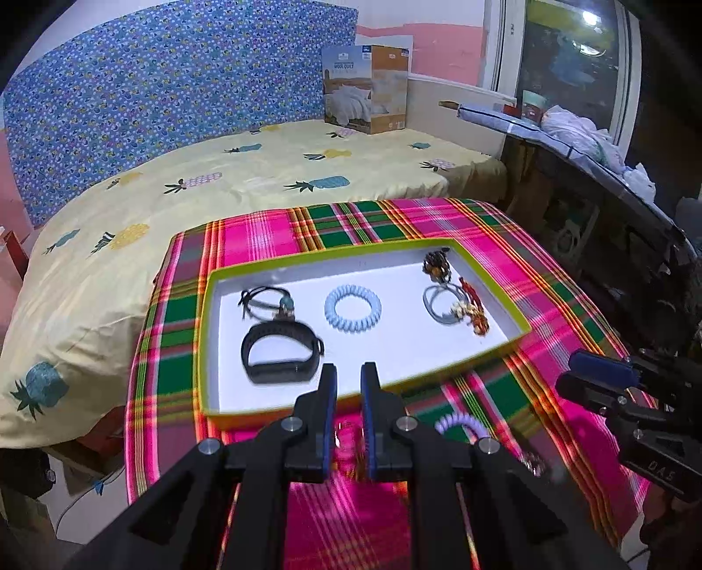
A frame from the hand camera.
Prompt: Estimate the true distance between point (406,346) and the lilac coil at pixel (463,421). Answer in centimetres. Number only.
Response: 8.3

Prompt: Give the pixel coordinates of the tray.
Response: (492,351)

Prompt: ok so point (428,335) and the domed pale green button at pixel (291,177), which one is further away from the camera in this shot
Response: not in view

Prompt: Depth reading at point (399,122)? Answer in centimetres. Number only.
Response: 128.5

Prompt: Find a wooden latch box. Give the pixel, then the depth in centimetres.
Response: not in this picture

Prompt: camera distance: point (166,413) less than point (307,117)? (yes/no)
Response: yes

